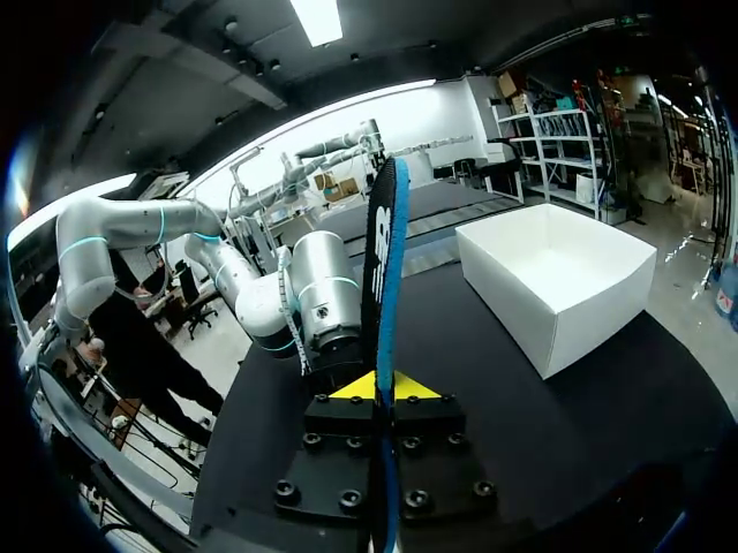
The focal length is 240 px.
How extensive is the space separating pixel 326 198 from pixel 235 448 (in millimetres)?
4213

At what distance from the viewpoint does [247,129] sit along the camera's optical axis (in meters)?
3.488

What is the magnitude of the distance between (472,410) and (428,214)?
111.9 centimetres

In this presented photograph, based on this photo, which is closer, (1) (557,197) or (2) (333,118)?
(1) (557,197)

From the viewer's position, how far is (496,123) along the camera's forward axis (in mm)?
3602

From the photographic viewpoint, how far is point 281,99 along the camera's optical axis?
9.876 ft

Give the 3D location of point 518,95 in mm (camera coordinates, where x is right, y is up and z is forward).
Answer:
(2272, 3249, 2742)

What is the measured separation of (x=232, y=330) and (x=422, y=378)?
315.4cm

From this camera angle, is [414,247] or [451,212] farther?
[451,212]

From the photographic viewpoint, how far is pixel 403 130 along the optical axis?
3.827 meters

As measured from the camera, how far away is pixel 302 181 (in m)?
1.315

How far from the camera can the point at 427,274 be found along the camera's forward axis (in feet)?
2.310

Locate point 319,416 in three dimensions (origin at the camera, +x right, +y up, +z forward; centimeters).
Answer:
(-2.3, -4.7, 7.4)

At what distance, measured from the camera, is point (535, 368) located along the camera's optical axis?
12.64 inches

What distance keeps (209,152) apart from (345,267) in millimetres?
5566

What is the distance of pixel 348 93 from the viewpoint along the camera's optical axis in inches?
134.10

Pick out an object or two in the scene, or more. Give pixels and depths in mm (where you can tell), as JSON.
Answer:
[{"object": "shoebox", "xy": [577, 311], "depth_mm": 233}, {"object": "insole", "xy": [383, 264]}]

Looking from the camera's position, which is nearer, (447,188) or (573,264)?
(573,264)
